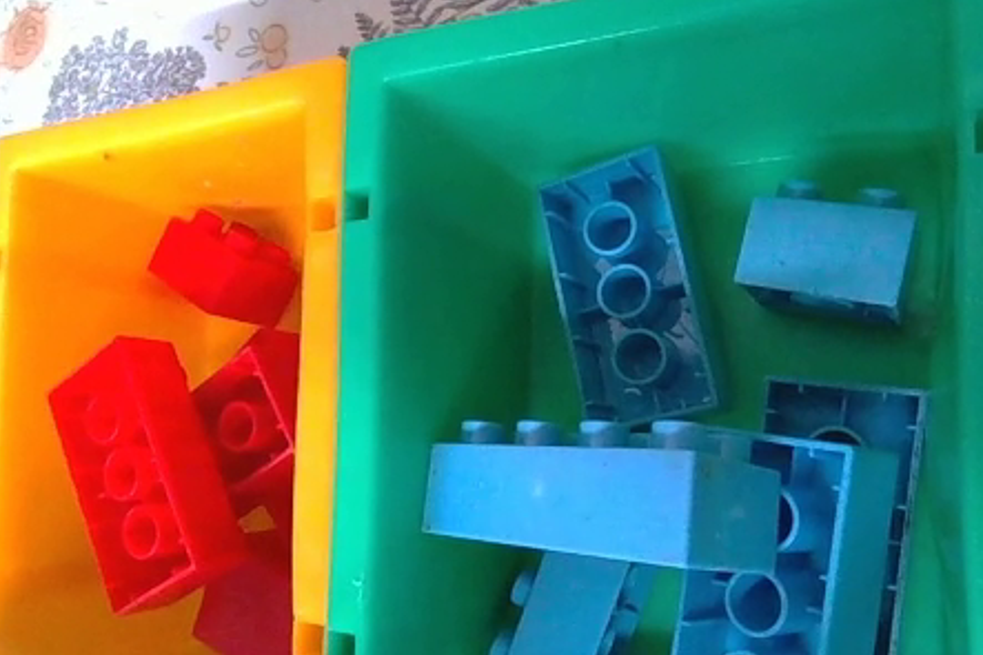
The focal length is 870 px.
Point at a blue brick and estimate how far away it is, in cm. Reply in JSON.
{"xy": [609, 496], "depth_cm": 15.1}
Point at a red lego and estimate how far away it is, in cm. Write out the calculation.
Location: (147, 476)
Edge pixels: (103, 349), (185, 594)
Span in pixels = √((185 - 103)² + (594 - 349)²) = 258 px
Real span ≈ 6.6 cm
Depth = focal length · real span / span in pixels = 870 · 6.6 / 258 = 22.3 cm
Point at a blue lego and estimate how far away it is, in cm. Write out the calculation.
Location: (817, 254)
Edge pixels: (745, 236), (907, 260)
Span in pixels = √((907 - 745)² + (260 - 236)²) = 164 px
Real span ≈ 3.1 cm
Depth = focal length · real span / span in pixels = 870 · 3.1 / 164 = 16.4 cm
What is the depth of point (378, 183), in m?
0.176
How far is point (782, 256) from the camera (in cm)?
17.9
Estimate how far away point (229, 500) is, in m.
0.223
